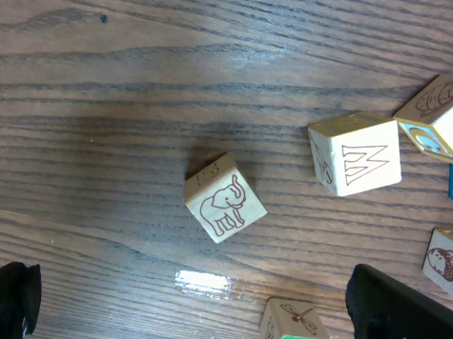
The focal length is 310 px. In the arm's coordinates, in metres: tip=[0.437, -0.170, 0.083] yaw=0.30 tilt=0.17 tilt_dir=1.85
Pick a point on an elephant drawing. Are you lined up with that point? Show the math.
Elephant drawing: at (220, 206)
Where the gripper would land: (180, 195)
Error right in the picture ≈ 0.020 m
Error up in the picture ≈ 0.001 m
Picture right, in the arm's axes = (cos(yaw), sin(yaw)) = (cos(0.30), sin(0.30)) = (0.955, 0.296)
Picture up, in the arm's axes = (-sin(yaw), cos(yaw)) = (-0.296, 0.955)
Move = error right × picture right + error up × picture up = 0.020 × (0.955, 0.296) + 0.001 × (-0.296, 0.955) = (0.019, 0.007) m
Goal = tip + move = (0.437, -0.170) + (0.019, 0.007) = (0.456, -0.163) m
Distance to move = √(0.019² + 0.007²) = 0.02025 m
Lined up (within 0.02 m)? 0.02025 ≥ 0.02, so no
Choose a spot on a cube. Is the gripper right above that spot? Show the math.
Cube: at (354, 138)
Where the gripper would land: (180, 195)
Error right in the picture ≈ 0.079 m
Error up in the picture ≈ 0.035 m
Picture right, in the arm's axes = (cos(yaw), sin(yaw)) = (cos(0.30), sin(0.30)) = (0.955, 0.296)
Picture up, in the arm's axes = (-sin(yaw), cos(yaw)) = (-0.296, 0.955)
Move = error right × picture right + error up × picture up = 0.079 × (0.955, 0.296) + 0.035 × (-0.296, 0.955) = (0.065, 0.057) m
Goal = tip + move = (0.437, -0.170) + (0.065, 0.057) = (0.502, -0.113) m
Distance to move = √(0.065² + 0.057²) = 0.086 m
Lined up (within 0.02 m)? 0.086 ≥ 0.02, so no
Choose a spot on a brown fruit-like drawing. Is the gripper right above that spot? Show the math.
Brown fruit-like drawing: at (442, 258)
Where the gripper would land: (180, 195)
Error right in the picture ≈ 0.153 m
Error up in the picture ≈ -0.037 m
Picture right, in the arm's axes = (cos(yaw), sin(yaw)) = (cos(0.30), sin(0.30)) = (0.955, 0.296)
Picture up, in the arm's axes = (-sin(yaw), cos(yaw)) = (-0.296, 0.955)
Move = error right × picture right + error up × picture up = 0.153 × (0.955, 0.296) + (-0.037) × (-0.296, 0.955) = (0.157, 0.010) m
Goal = tip + move = (0.437, -0.170) + (0.157, 0.010) = (0.594, -0.160) m
Distance to move = √(0.157² + 0.010²) = 0.157 m
Lined up (within 0.02 m)? 0.157 ≥ 0.02, so no
